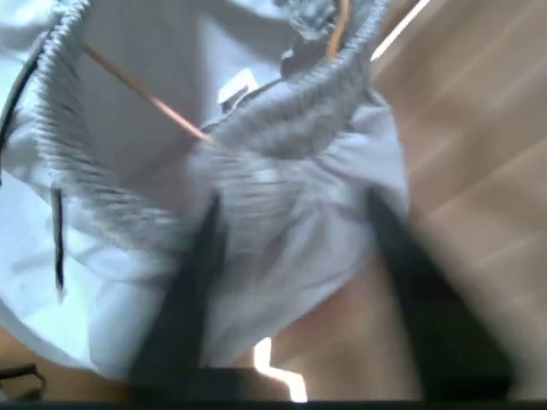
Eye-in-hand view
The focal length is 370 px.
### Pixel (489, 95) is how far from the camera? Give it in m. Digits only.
0.468

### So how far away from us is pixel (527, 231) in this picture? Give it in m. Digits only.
0.512

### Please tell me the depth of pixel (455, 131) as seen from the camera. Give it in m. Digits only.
0.514

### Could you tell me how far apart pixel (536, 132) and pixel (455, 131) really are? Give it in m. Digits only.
0.094

